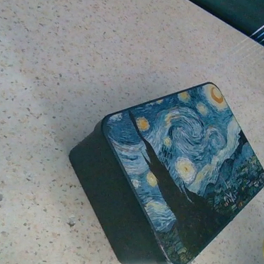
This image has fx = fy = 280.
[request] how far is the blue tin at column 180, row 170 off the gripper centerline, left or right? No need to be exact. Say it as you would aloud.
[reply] Right by four centimetres
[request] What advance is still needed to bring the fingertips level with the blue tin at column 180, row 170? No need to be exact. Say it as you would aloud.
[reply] Thirteen centimetres
